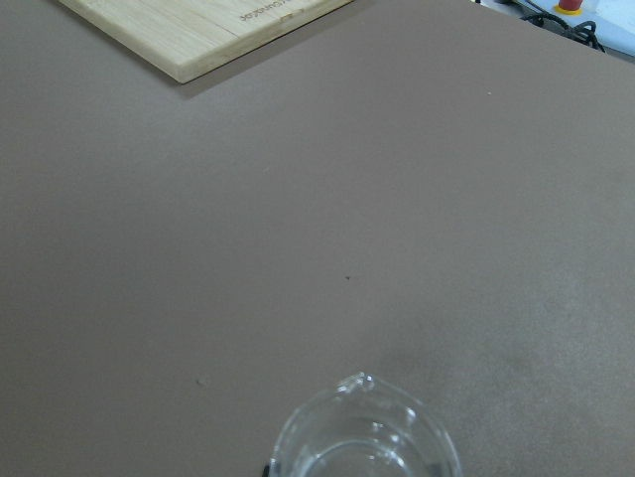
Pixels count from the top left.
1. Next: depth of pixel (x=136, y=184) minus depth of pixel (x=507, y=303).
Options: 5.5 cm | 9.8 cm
5.5 cm
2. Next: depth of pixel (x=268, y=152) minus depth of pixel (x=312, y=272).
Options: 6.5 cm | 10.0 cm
6.5 cm
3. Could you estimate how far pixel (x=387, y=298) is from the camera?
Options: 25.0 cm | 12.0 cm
25.0 cm
